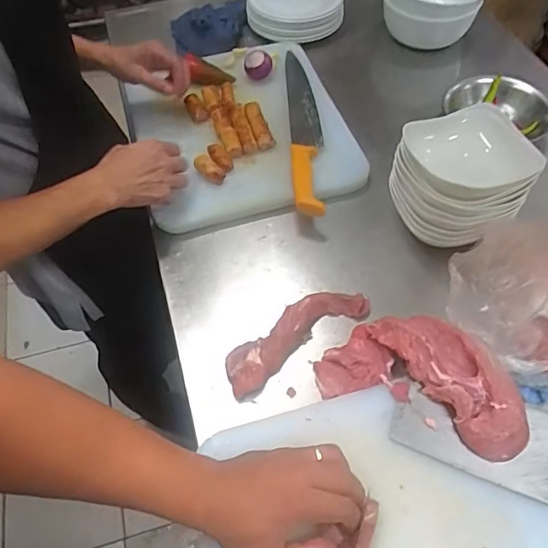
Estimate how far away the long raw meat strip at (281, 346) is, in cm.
61.6
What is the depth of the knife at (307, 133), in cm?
79.9
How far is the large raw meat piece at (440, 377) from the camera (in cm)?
56.4
